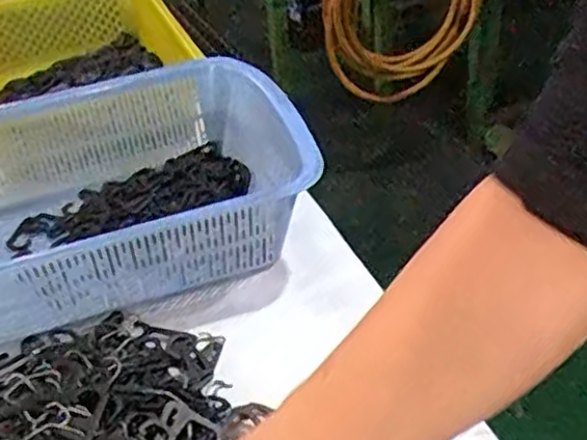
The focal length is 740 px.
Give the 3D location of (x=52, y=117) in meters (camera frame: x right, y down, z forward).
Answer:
(-0.240, -0.102, 0.725)

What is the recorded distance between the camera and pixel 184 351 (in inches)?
22.00

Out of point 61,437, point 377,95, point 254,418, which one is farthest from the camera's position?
point 377,95

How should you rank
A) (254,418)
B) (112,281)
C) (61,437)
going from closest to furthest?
(61,437) → (254,418) → (112,281)

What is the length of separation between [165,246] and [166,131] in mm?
243

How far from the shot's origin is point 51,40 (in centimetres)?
101.2

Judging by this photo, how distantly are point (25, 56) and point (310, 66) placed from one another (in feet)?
3.554

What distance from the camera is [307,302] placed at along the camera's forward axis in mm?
607

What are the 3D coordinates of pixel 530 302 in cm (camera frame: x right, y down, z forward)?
(10.5, 3.7, 33.2)

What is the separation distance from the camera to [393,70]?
1726 mm

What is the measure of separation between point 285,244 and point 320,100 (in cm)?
145.4

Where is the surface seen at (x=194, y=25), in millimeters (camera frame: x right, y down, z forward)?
(-318, -625, 2369)

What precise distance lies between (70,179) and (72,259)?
24.2 centimetres

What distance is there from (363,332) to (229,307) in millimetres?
271

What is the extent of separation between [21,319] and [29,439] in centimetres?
13.6

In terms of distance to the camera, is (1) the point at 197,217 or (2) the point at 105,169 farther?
(2) the point at 105,169

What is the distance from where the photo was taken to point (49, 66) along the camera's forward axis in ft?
3.275

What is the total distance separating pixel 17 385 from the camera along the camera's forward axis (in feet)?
1.594

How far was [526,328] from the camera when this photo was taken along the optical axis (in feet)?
1.091

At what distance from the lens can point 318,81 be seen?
2.021 m

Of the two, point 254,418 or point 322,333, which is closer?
point 254,418

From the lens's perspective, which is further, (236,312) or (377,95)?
(377,95)

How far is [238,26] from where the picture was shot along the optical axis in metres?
2.466
